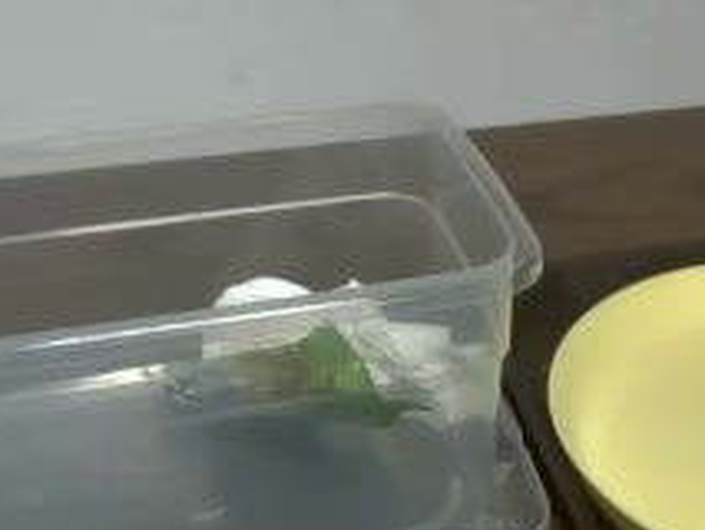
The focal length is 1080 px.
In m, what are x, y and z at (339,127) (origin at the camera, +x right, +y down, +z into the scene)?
(-0.004, -0.047, 0.377)

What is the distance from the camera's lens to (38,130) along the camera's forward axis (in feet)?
1.918

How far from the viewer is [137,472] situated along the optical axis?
0.945 feet

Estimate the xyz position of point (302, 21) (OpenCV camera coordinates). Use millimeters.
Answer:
(-25, -127, 577)

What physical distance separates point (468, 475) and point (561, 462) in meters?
0.040

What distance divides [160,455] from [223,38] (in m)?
0.335

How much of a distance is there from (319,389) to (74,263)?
0.453 ft

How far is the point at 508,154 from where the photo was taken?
0.583 m

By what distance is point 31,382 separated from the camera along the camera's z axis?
10.50 inches

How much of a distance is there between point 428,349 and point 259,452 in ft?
0.177

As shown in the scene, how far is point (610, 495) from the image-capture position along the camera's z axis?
323 mm

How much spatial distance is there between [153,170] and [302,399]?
127mm

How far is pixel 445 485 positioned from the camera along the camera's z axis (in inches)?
12.75

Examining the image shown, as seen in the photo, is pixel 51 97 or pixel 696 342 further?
pixel 51 97

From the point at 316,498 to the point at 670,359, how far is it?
16.1 cm

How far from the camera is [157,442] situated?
11.18 inches

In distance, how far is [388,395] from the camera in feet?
0.969

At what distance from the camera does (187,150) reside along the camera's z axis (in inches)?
14.87

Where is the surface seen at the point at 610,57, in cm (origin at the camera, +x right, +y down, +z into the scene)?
(14.7, -11.6, 60.6)
